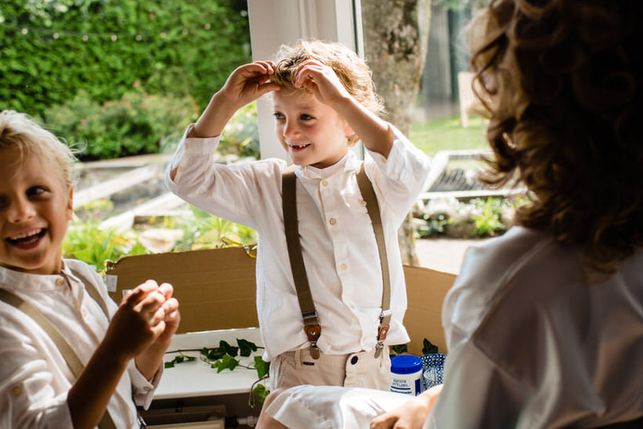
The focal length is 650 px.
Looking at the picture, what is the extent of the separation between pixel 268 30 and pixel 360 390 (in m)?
1.17

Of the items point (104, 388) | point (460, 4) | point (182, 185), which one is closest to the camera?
point (104, 388)

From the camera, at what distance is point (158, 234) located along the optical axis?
2.22 metres

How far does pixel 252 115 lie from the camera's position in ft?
7.01

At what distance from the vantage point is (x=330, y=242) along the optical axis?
1558 millimetres

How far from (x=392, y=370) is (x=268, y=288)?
380mm

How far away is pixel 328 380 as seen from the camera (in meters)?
1.54

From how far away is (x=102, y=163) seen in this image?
2183mm

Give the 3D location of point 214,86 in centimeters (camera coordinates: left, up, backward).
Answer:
(35, 42, -211)

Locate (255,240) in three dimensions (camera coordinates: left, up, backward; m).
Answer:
(0.21, -0.08, -2.08)

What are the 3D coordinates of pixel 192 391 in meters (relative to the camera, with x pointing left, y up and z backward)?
(0.36, -0.50, -1.81)

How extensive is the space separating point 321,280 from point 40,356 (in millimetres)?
707

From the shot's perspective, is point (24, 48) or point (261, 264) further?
point (24, 48)

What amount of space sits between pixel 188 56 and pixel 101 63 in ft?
0.95

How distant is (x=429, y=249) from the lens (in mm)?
2078

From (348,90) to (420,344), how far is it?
74 centimetres

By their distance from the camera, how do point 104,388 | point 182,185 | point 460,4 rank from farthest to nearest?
1. point 460,4
2. point 182,185
3. point 104,388

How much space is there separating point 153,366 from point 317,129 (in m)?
0.65

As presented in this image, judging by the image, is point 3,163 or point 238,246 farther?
point 238,246

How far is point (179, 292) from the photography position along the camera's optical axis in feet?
6.42

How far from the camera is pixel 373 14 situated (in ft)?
6.65

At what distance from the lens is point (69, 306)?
1122 mm
